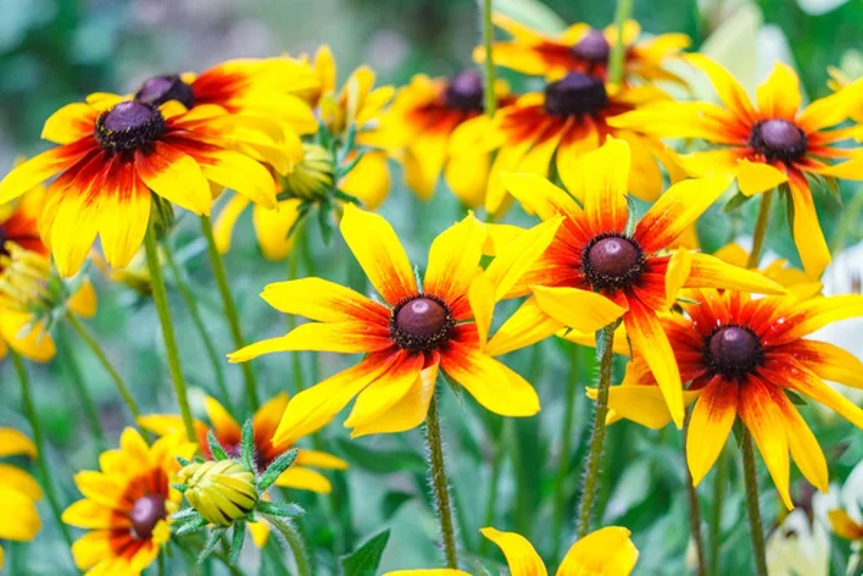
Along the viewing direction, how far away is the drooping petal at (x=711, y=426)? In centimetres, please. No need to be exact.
It's 43 centimetres away.

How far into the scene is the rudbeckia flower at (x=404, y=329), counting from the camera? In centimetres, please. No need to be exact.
About 44 centimetres from the camera.

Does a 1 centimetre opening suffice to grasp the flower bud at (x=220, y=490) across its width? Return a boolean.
false

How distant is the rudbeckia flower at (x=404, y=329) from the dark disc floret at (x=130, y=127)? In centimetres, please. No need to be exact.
Around 11 centimetres, point to point.

